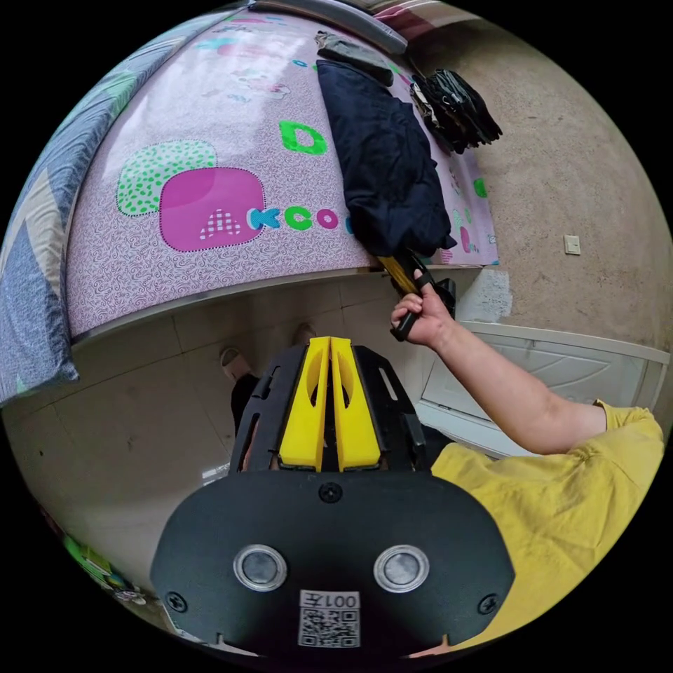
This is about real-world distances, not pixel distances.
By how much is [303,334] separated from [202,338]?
503 millimetres

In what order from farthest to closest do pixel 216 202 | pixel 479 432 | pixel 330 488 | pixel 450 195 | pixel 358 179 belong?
1. pixel 479 432
2. pixel 450 195
3. pixel 358 179
4. pixel 216 202
5. pixel 330 488

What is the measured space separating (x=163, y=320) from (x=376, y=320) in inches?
50.13

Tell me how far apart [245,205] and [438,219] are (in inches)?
17.75

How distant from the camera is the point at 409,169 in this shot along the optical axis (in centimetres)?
34.1

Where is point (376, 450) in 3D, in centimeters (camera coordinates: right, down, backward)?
(1.3, 4.0, -6.5)

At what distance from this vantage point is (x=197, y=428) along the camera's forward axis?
79.1 centimetres

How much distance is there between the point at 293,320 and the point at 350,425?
3.313 ft

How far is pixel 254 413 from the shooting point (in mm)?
74

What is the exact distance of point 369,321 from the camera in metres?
1.348

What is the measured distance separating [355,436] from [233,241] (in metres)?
0.255

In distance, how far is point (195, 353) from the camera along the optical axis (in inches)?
29.88

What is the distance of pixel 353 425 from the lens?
7.3 cm

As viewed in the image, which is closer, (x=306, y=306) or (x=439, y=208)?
(x=439, y=208)

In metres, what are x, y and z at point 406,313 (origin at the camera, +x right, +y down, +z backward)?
(0.125, -0.052, -0.355)

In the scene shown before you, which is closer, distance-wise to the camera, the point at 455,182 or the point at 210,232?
the point at 210,232

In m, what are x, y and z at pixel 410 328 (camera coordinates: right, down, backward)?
(0.131, -0.024, -0.353)

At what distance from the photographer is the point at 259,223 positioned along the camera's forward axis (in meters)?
0.224

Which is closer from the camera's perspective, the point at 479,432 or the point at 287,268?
the point at 287,268

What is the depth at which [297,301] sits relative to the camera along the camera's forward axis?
103.4cm

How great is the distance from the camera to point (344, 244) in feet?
1.026

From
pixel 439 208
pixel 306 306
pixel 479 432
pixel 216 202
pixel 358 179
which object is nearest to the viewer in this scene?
pixel 216 202

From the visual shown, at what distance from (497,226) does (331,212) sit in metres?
1.144
